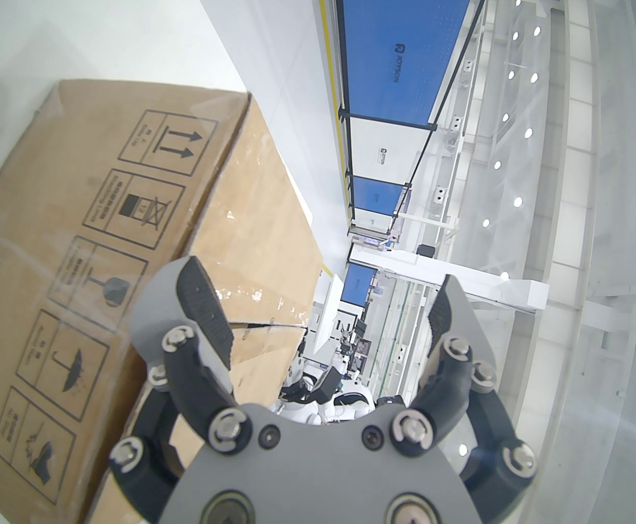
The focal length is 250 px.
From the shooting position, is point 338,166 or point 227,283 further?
point 338,166

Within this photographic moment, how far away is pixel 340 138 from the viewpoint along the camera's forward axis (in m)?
3.26

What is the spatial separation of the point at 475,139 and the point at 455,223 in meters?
2.07

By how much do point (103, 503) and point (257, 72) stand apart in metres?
1.74

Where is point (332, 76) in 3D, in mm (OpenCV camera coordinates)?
(142, -1824, 2358)

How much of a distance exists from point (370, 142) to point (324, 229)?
1.47 m

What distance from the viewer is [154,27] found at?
8.20 inches

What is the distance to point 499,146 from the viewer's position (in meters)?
5.42

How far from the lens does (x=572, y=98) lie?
3917mm

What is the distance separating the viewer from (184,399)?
67mm

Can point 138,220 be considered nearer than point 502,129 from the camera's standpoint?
Yes

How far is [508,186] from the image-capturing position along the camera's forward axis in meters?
4.99

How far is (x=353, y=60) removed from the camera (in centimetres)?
221.8

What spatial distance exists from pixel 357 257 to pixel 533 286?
3.78m

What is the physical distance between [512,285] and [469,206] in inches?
94.23

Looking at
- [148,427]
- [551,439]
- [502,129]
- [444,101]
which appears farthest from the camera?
[502,129]

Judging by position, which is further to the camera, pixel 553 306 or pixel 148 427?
pixel 553 306

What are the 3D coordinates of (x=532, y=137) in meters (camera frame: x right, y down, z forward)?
(4.317, -2.536, 4.628)

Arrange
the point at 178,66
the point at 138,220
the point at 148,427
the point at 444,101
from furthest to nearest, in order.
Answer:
the point at 444,101
the point at 178,66
the point at 138,220
the point at 148,427

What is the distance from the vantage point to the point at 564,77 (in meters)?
4.03

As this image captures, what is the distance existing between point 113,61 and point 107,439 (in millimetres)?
268

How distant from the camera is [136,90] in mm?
136

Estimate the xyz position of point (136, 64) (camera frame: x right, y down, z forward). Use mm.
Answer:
(-161, -175, 206)
